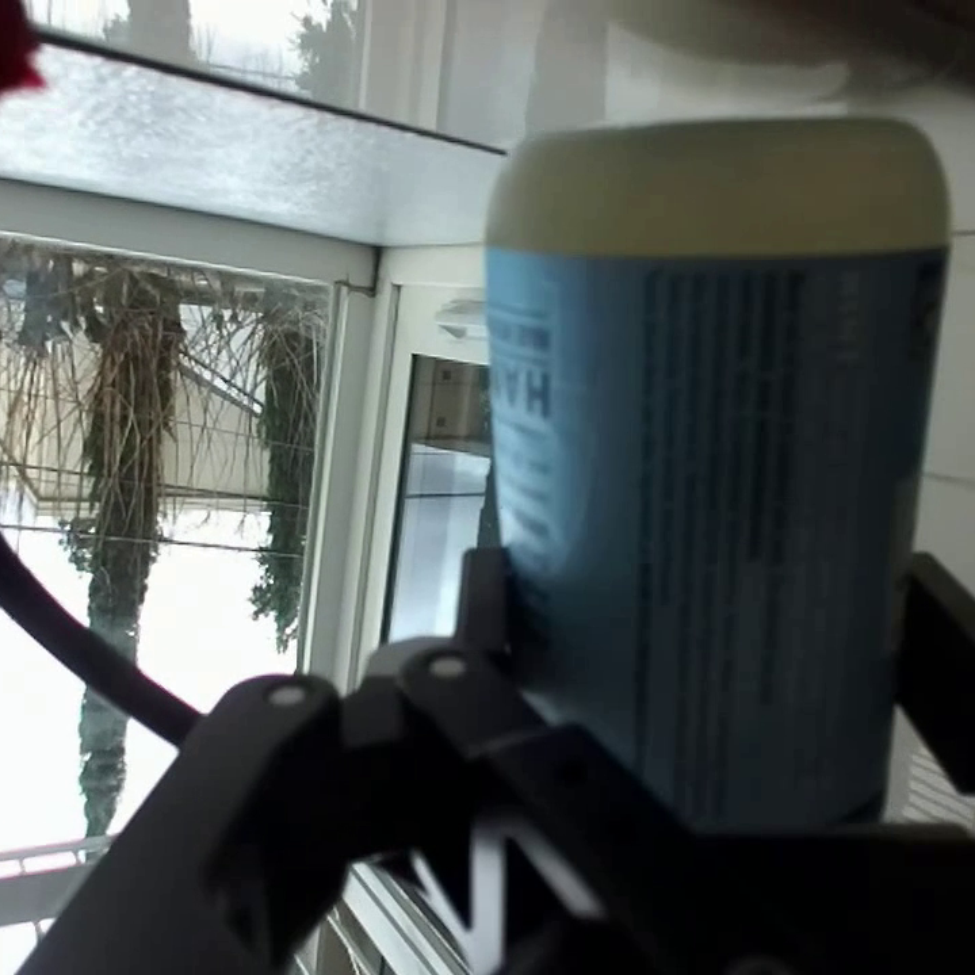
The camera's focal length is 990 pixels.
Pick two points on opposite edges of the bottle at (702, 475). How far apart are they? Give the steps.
Physical size ≈ 5.8 cm
Edges: (493, 475), (921, 475)
Size in the image = 921 - 493 = 428 px
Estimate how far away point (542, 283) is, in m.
0.127
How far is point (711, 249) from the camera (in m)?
0.116
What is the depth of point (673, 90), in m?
0.171
